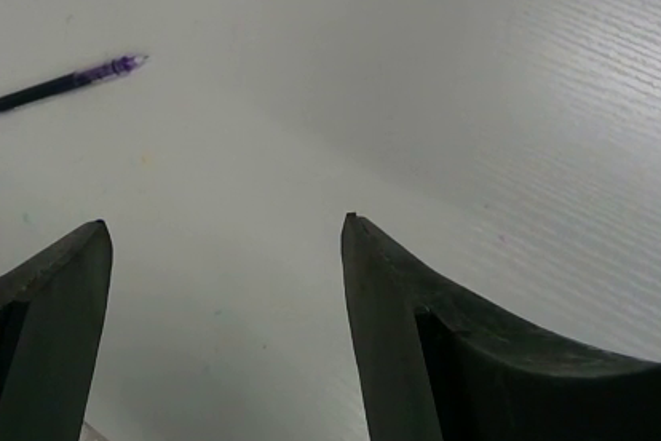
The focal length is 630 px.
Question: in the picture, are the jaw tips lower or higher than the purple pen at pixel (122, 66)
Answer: lower

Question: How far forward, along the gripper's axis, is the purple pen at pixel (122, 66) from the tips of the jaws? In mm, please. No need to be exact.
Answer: ~176 mm

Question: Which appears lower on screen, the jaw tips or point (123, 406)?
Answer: point (123, 406)

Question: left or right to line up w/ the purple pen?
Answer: left

